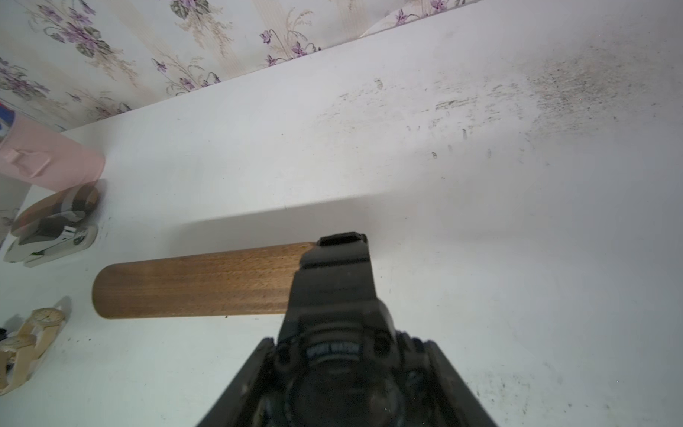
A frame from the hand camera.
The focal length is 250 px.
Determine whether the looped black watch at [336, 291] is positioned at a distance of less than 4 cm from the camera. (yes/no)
no
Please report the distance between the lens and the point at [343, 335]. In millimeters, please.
71 mm
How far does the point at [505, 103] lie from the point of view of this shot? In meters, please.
0.270 m
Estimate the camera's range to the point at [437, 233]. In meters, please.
0.248 m
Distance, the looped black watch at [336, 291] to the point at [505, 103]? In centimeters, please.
29.6 cm
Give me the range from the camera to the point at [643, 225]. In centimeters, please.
19.8 cm
